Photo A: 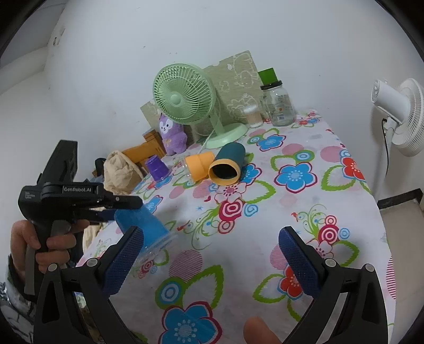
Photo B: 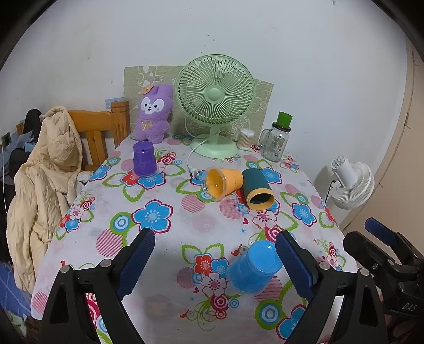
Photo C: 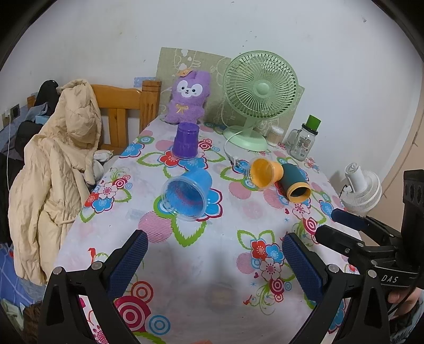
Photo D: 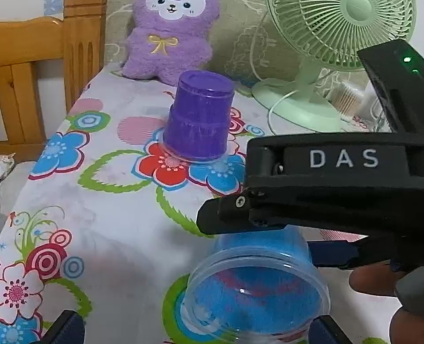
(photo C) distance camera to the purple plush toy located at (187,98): 49.1 cm.
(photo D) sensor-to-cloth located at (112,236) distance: 18.6 cm.
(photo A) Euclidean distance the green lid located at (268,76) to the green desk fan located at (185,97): 25.6 cm.
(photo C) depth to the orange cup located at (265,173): 37.7 cm.
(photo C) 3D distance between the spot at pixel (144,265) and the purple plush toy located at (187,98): 50.3 cm.
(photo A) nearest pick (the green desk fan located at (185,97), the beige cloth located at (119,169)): The green desk fan.
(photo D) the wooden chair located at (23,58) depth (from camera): 39.7 cm.
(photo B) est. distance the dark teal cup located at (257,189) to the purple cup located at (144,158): 27.9 cm.
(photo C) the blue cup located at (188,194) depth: 29.2 cm.
